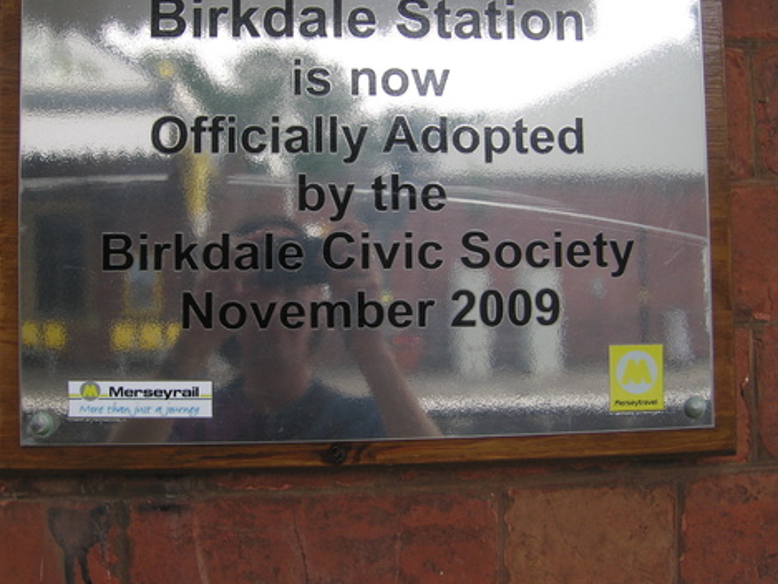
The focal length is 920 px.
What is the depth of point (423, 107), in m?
0.565
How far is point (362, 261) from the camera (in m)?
0.557
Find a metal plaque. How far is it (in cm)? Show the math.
Location: (359, 193)
Opposite edges: (20, 193), (707, 193)
Size in the image = 707 - 20 = 687 px
True size: about 41.8 cm
Depth = focal length * true size / size in the image = 920 * 41.8 / 687 = 56.0 cm
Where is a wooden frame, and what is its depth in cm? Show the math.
Location: (384, 447)
Opposite edges: (0, 193), (727, 228)
Size in the image = sqrt((727 - 0)^2 + (228 - 193)^2) = 728 px
True size: about 44.4 cm
Depth = focal length * true size / size in the image = 920 * 44.4 / 728 = 56.1 cm
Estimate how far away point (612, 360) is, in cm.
56.5
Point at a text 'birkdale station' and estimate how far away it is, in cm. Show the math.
Location: (360, 20)
Opposite edges: (151, 17), (583, 24)
Size in the image = sqrt((583 - 151)^2 + (24 - 17)^2) = 432 px
True size: about 26.6 cm
Depth = focal length * true size / size in the image = 920 * 26.6 / 432 = 56.6 cm
